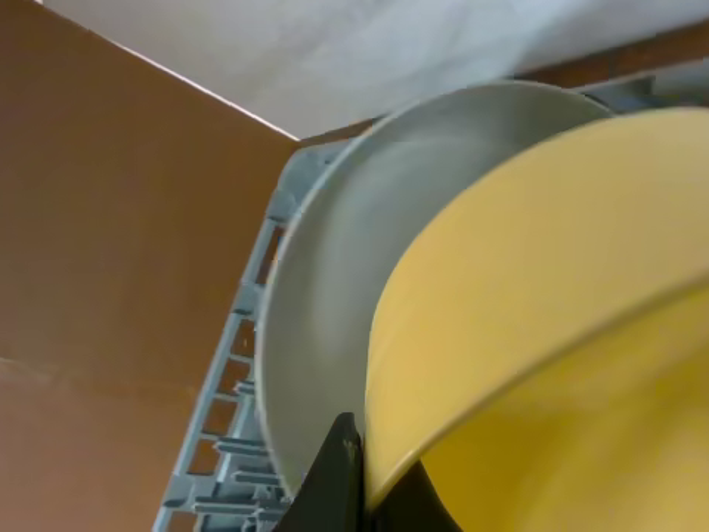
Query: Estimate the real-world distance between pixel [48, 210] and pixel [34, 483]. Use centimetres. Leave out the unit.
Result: 34.5
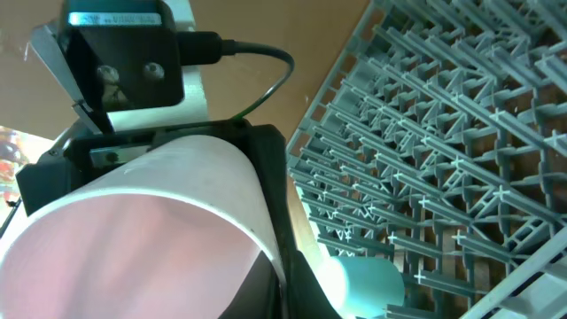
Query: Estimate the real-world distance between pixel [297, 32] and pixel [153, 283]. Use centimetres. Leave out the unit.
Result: 79.3
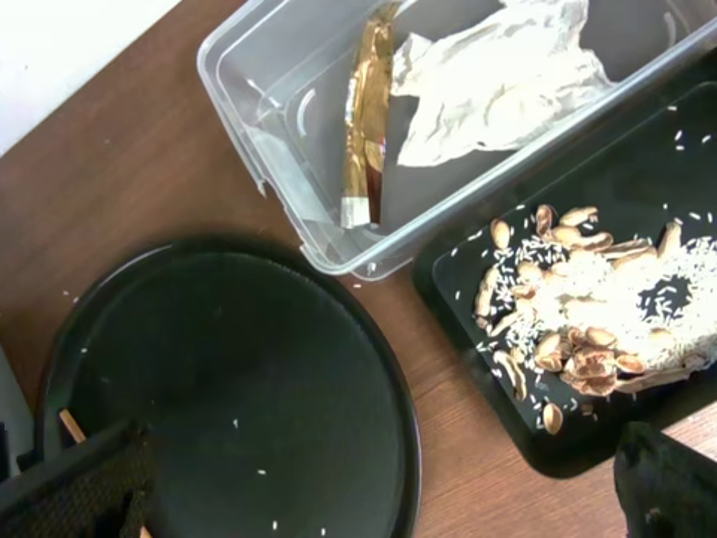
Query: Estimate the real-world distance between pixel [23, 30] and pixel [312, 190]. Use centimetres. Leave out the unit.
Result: 27.9
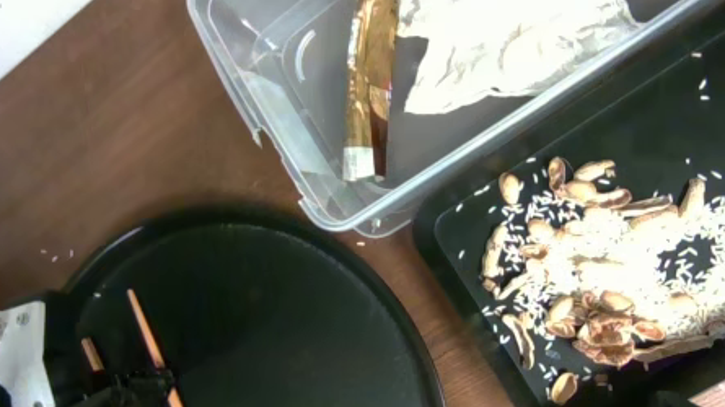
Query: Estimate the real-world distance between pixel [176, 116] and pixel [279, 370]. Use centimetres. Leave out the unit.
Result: 22.9
